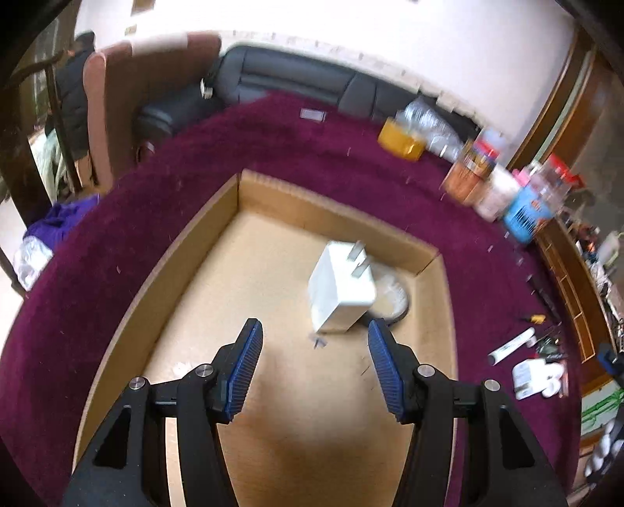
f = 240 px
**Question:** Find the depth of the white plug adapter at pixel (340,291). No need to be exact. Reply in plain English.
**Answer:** The white plug adapter at pixel (340,291) sits 14 cm from the camera.

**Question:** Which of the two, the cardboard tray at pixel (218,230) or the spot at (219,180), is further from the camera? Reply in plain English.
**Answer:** For the cardboard tray at pixel (218,230) versus the spot at (219,180), the deeper object is the spot at (219,180).

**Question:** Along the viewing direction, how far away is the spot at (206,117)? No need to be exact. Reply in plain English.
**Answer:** The photo places the spot at (206,117) at a depth of 100 cm.

